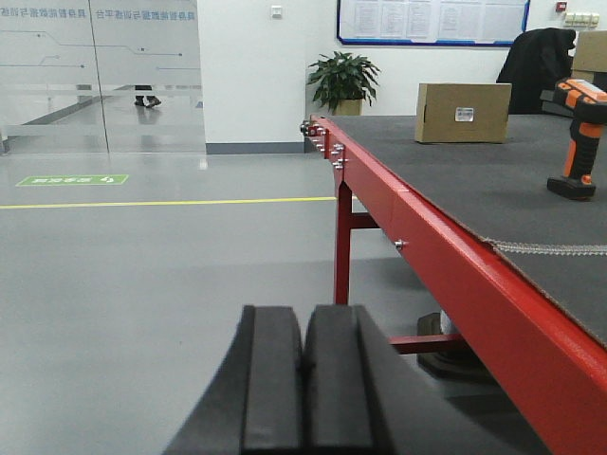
The dark tabletop at pixel (493,190) lies at roughly 32.4 inches from the camera.
The z-distance from the camera to the potted plant at pixel (343,80) is 157.7 inches.
In the real scene, the package at pixel (464,113) and the potted plant at pixel (343,80) are separated by 114.7 inches, point to point.
Judging by eye, pixel (150,210) is 111.8 inches from the camera.
Seen from the camera, pixel (538,157) lies at a depth of 41.9 inches.
